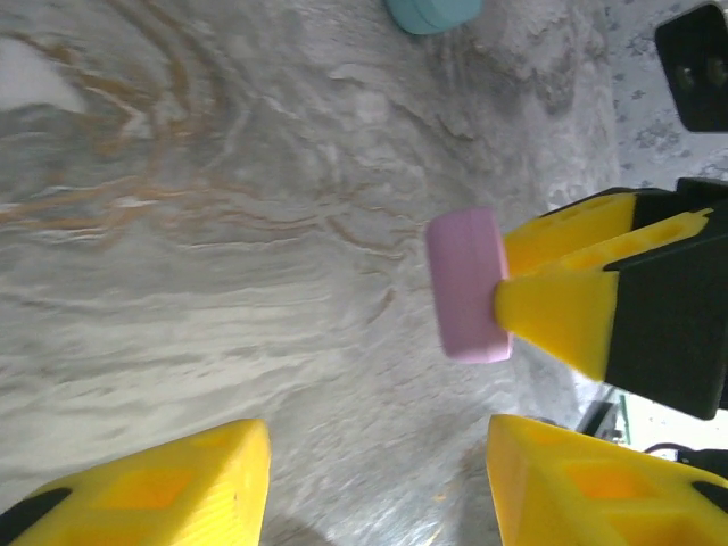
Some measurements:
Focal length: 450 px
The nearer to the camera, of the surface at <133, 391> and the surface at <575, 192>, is the surface at <133, 391>.
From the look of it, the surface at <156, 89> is 13.4 cm from the camera.
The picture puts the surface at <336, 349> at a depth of 18.7 cm.
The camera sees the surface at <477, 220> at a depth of 15.3 cm.
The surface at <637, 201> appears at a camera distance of 17.2 cm.
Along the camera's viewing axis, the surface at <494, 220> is 15.3 cm out.
